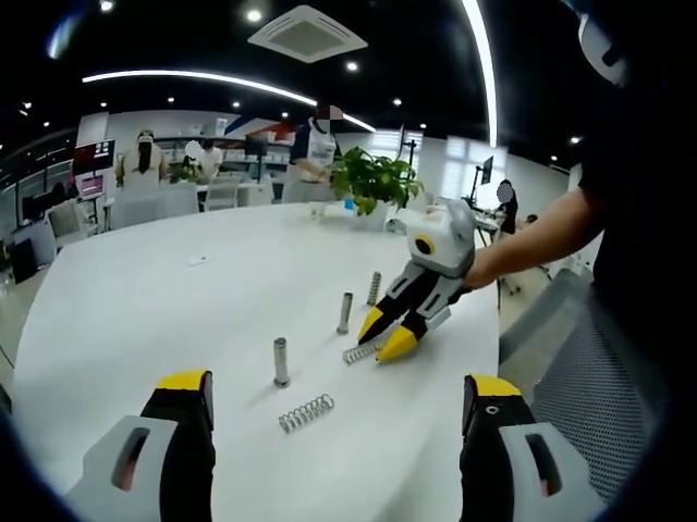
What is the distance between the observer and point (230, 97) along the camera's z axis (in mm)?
3396

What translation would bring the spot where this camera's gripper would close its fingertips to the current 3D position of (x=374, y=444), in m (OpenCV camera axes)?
(0.021, 0.090, 0.038)

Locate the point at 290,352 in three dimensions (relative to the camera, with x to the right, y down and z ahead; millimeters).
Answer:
(-63, 97, 250)

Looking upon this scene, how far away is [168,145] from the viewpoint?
9.807ft

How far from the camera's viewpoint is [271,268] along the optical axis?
1.510 feet

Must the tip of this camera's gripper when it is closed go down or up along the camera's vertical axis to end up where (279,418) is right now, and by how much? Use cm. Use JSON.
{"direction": "down", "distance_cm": 7.0}

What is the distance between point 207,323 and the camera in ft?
0.874

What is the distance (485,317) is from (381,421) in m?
0.309

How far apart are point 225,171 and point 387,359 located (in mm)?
5074

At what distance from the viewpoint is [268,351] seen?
9.64 inches

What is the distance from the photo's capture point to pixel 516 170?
340.1 centimetres

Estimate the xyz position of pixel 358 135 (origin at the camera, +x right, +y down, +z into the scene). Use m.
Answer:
(0.341, -3.288, 4.955)

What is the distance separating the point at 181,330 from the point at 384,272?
42.1 cm

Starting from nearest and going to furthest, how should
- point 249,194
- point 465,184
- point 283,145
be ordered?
point 249,194 < point 465,184 < point 283,145

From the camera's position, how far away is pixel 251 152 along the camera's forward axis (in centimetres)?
335.9

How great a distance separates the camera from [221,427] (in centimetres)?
14.2

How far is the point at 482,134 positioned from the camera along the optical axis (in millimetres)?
3507

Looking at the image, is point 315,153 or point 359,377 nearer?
point 359,377

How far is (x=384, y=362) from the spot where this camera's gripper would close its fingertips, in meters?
0.155

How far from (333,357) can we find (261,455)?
14.3 cm

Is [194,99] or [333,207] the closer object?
[333,207]

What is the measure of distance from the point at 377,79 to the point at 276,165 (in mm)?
2788

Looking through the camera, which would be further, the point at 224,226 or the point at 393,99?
the point at 393,99

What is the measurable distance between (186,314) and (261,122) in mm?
5518

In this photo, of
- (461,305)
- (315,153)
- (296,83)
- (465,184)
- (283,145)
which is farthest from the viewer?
(283,145)

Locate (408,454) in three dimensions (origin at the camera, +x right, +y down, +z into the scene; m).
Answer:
(0.055, 0.157, 0.144)

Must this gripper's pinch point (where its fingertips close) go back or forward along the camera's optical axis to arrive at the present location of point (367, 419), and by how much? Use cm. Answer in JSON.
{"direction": "forward", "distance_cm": 6.4}
